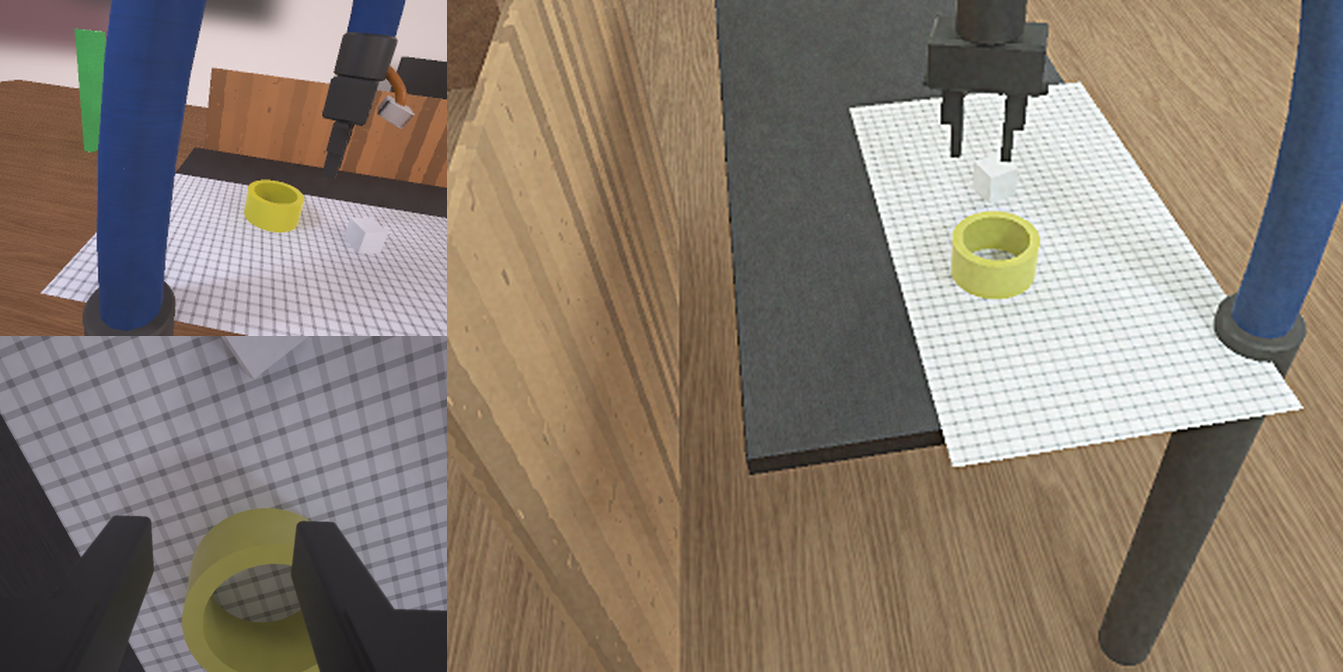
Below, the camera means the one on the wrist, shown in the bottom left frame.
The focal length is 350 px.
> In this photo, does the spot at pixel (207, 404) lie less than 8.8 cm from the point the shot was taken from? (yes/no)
No.
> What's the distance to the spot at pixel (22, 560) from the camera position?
23.2 cm.
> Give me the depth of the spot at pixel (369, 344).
18.3 cm.
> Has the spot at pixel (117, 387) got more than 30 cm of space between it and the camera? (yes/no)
No.
